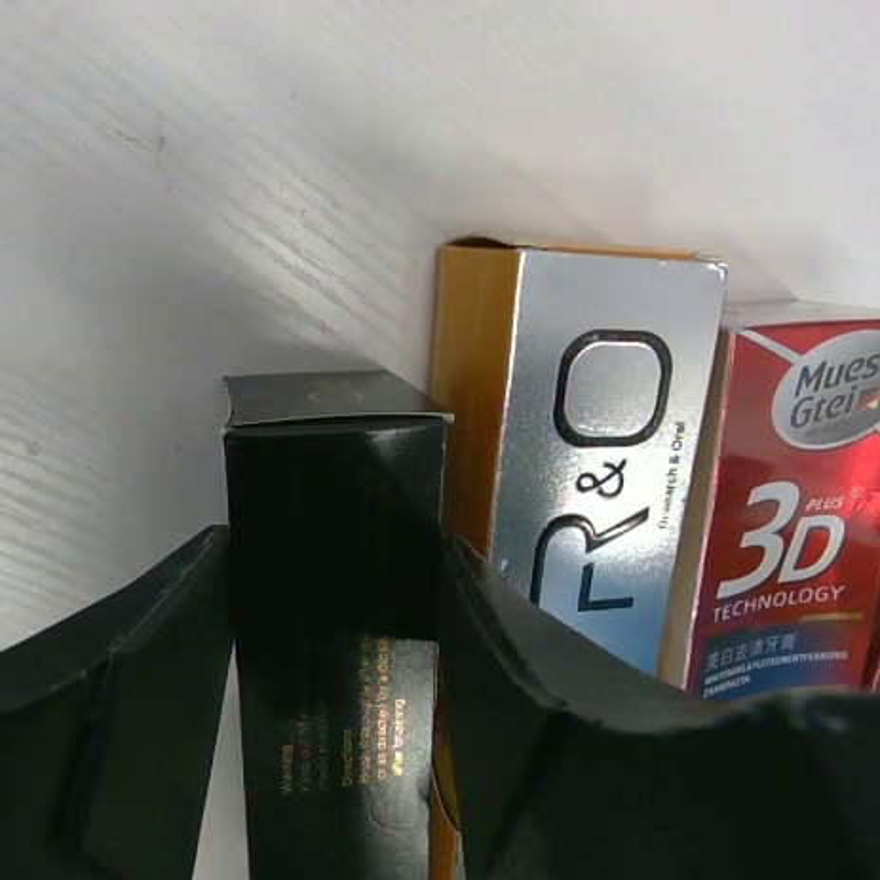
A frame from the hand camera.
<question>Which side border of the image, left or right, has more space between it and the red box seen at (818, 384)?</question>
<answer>Left.</answer>
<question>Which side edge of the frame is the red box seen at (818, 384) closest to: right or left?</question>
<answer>Right.</answer>
